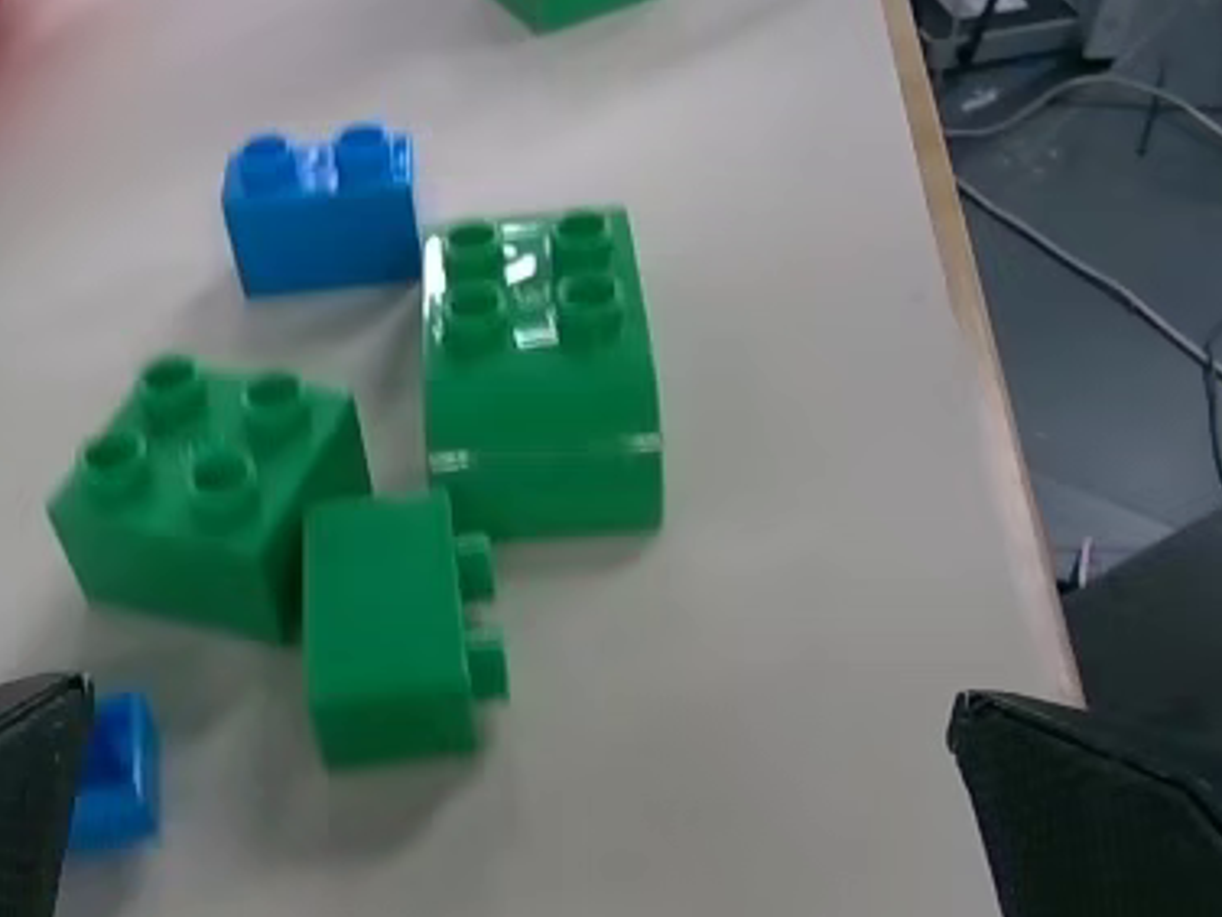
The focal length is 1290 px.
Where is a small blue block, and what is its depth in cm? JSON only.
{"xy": [112, 772], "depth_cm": 15.1}
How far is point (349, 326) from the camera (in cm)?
22.0
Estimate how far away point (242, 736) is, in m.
0.17
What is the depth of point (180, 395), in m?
0.18
